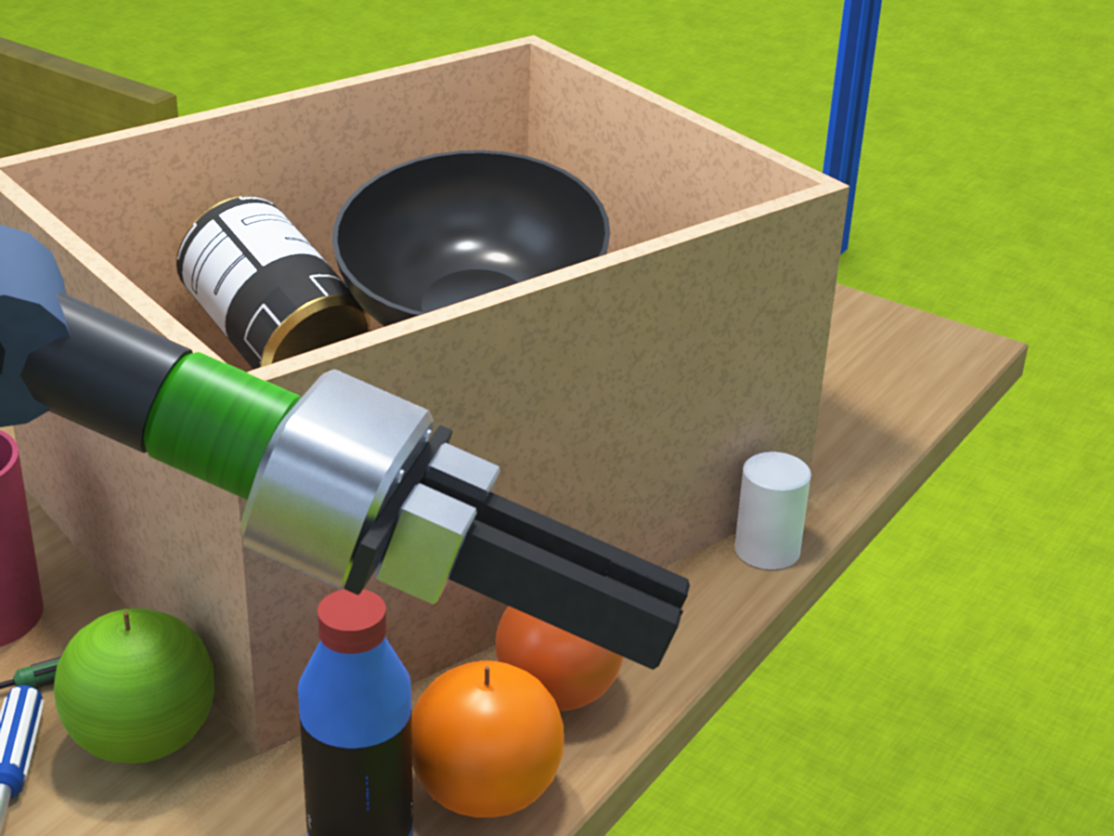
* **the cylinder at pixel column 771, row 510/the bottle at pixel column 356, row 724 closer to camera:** The bottle.
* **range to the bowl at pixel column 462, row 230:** 105.8 centimetres.
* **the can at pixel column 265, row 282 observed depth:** 97.5 centimetres.
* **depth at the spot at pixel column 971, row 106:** 371.9 centimetres.
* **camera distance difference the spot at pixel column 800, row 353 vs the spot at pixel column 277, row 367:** 23.6 centimetres.
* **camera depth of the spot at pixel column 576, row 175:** 116.4 centimetres.
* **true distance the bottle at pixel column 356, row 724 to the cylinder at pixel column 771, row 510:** 34.0 centimetres.
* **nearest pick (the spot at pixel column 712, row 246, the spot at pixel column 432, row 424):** The spot at pixel column 432, row 424.
